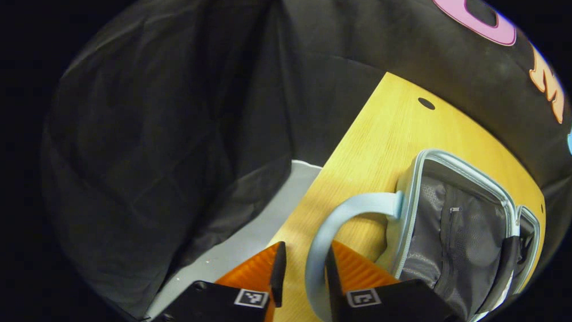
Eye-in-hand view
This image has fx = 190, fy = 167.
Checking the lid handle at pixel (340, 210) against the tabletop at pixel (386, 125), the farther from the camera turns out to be the tabletop.
